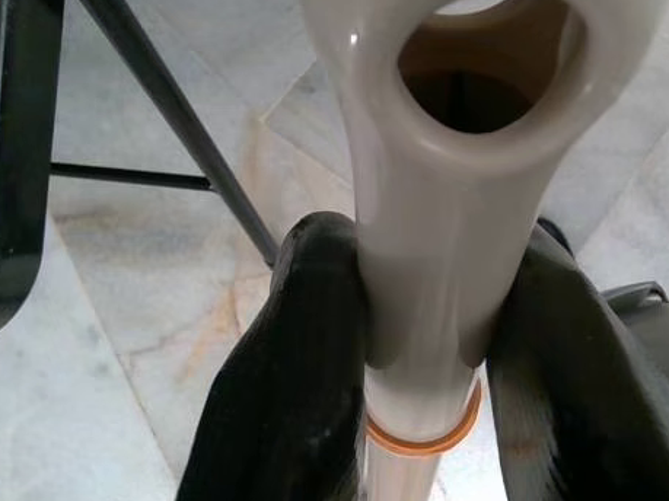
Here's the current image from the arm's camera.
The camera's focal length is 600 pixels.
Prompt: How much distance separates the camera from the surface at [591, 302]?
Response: 0.070 m, roughly.

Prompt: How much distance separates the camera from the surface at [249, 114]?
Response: 0.661 m, roughly.

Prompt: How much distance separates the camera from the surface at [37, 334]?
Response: 0.797 m, roughly.

